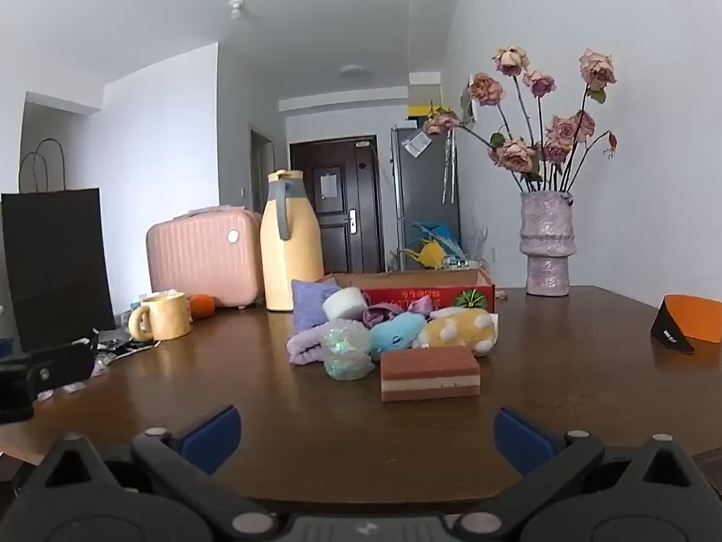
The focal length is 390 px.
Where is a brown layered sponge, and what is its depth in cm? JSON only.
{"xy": [421, 372], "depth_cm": 37.3}
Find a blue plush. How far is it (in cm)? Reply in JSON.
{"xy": [395, 334], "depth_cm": 48.4}
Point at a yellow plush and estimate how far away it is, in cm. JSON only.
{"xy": [471, 327], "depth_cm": 46.8}
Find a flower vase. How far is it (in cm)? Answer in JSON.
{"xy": [546, 235], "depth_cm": 79.5}
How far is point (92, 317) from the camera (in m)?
0.656
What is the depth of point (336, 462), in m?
0.284
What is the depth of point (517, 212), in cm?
167.7
